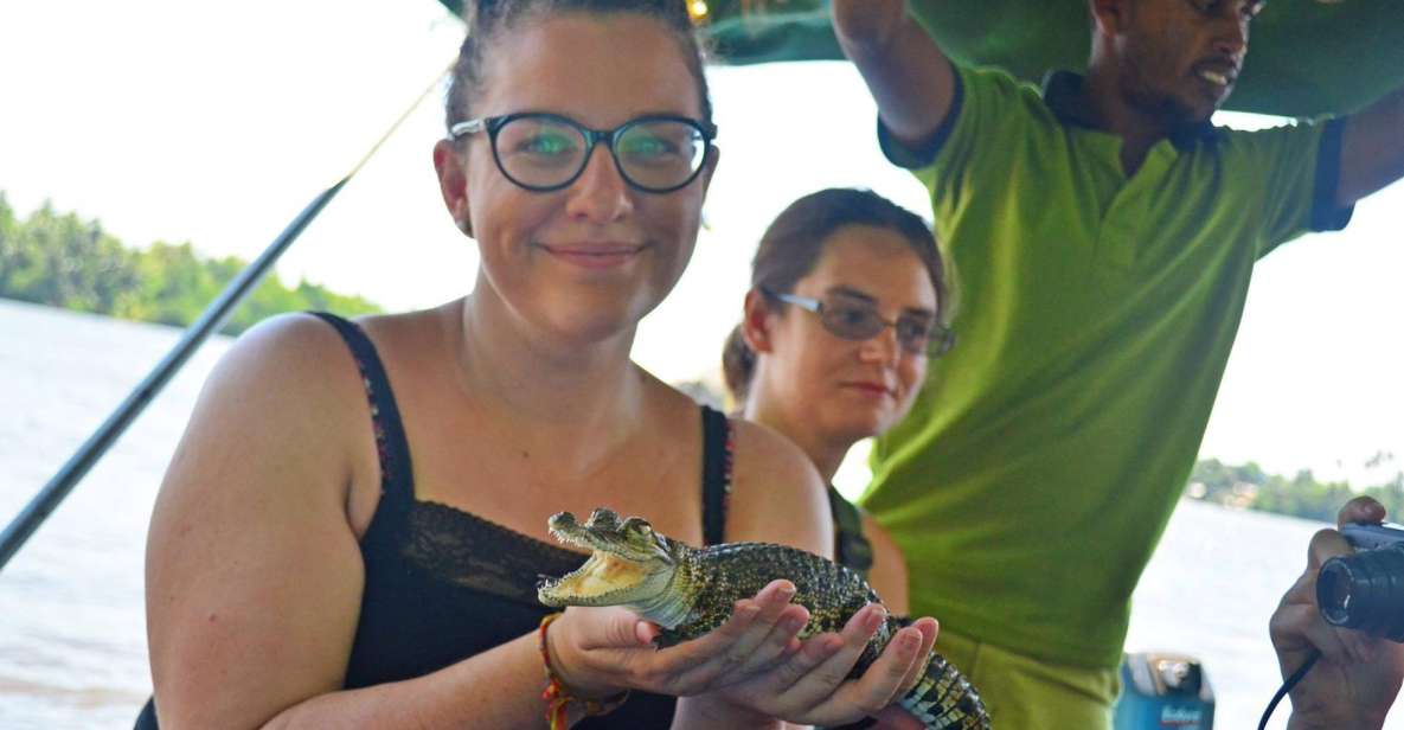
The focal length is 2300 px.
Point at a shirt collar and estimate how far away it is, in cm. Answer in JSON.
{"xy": [1082, 116], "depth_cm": 192.5}
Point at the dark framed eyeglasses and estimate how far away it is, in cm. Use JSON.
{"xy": [575, 143], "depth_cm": 141.6}
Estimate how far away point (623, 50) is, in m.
1.437
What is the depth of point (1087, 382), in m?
1.892
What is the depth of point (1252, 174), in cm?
187.7
